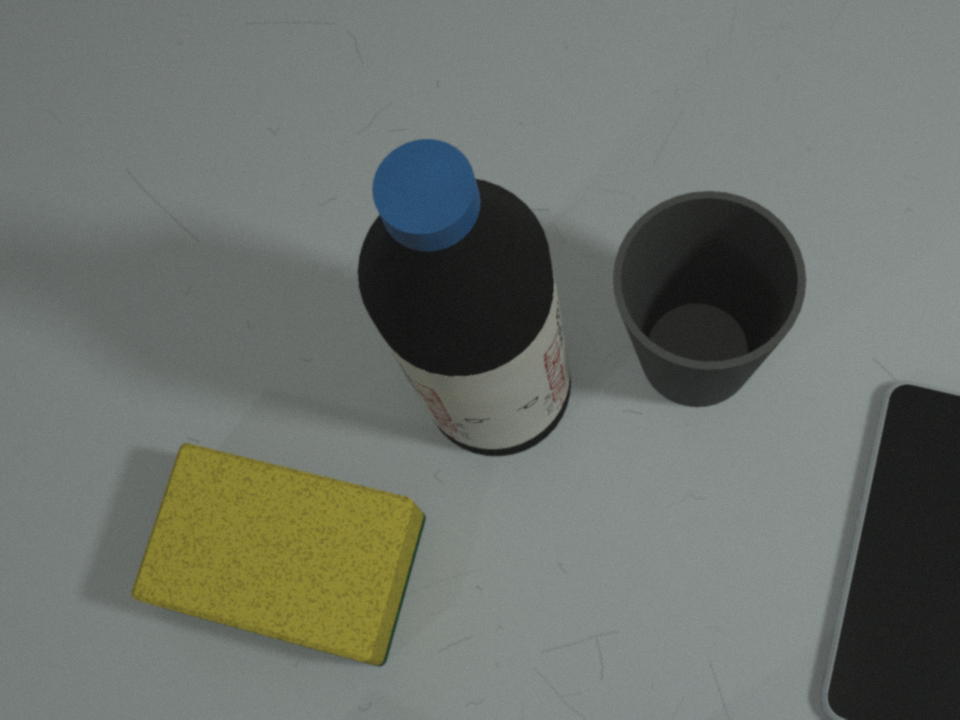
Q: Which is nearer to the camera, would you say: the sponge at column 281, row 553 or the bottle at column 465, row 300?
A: The bottle
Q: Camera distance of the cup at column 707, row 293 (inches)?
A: 21.4 inches
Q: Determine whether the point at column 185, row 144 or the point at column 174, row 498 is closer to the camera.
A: The point at column 174, row 498
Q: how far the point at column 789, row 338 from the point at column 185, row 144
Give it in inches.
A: 11.9 inches
